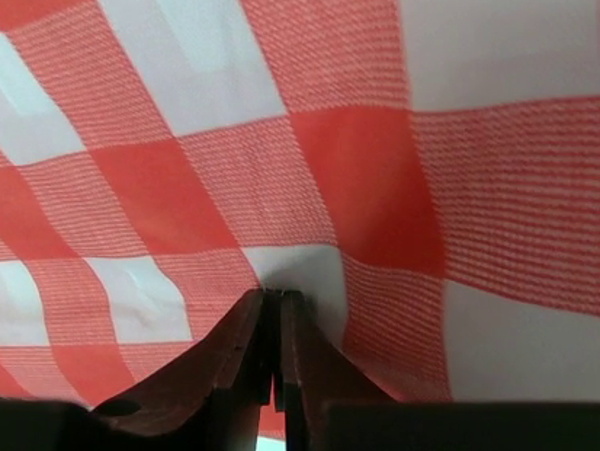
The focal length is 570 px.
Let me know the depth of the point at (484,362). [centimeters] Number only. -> 10.9
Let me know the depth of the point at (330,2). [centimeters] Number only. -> 9.0
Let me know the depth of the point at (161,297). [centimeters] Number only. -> 16.2
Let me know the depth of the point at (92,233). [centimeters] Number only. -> 15.5
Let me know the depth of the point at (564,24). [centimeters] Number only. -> 7.6
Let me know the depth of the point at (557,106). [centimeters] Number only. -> 8.2
